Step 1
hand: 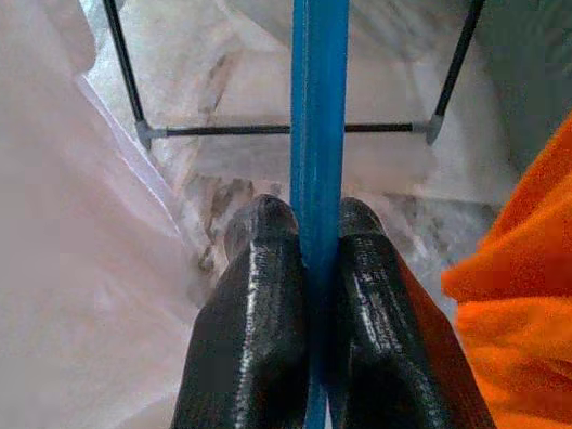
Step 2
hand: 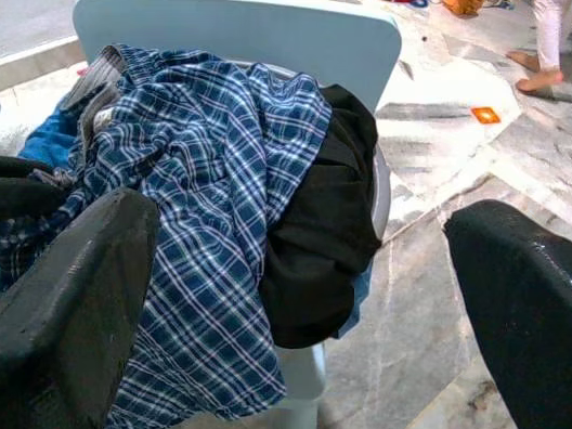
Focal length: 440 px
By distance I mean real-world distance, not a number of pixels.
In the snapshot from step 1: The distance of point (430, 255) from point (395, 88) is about 33.8 centimetres.
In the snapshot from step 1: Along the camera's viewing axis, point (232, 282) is 6.7 centimetres out.
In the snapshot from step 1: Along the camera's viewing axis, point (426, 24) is 93.5 centimetres out.
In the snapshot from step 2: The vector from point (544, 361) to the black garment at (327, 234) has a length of 21.3 centimetres.
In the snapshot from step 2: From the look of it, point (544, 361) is 7.2 centimetres from the camera.
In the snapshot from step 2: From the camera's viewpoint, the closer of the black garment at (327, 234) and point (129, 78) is the black garment at (327, 234).
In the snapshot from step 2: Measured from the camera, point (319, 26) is 46.6 centimetres away.
